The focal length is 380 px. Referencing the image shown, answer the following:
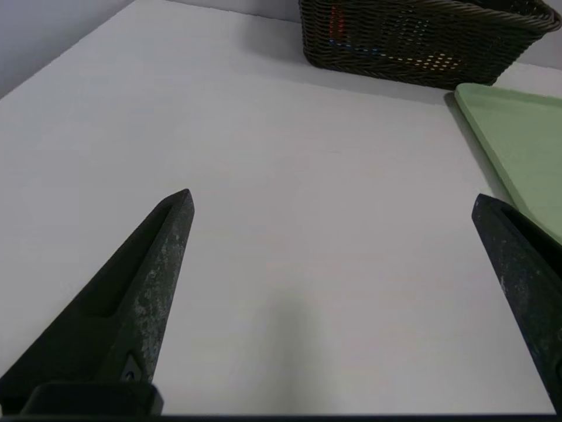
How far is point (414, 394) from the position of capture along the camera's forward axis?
17.5cm

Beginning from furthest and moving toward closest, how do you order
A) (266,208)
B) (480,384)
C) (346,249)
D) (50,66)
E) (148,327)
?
(50,66) > (266,208) > (346,249) > (480,384) > (148,327)

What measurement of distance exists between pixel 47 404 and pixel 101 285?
2.9 cm

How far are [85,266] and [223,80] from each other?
0.251 meters

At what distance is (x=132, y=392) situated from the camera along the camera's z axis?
0.060 m

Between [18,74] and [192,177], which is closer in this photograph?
[192,177]

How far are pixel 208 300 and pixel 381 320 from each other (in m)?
0.094

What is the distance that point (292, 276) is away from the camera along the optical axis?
0.717 feet

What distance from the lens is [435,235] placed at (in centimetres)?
25.8

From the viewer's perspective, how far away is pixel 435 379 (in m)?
0.181

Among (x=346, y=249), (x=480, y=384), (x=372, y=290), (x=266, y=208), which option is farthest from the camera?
(x=266, y=208)

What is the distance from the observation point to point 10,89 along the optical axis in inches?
14.72

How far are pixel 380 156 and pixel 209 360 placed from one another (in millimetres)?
221

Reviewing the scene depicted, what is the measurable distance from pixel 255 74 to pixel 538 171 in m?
0.300

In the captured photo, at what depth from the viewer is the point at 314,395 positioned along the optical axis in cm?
17.1

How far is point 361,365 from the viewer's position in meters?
0.183

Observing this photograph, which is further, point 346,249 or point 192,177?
point 192,177

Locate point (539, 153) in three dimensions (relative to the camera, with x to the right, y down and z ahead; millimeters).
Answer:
(258, -57, 359)

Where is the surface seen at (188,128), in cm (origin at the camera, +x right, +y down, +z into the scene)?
(-7.6, -6.9, 32.0)

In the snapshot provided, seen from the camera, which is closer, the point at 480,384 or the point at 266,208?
the point at 480,384

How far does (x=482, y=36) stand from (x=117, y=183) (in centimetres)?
38.6

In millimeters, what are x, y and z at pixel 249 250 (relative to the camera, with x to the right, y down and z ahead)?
(-18, 24, 229)

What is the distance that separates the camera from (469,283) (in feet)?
0.748
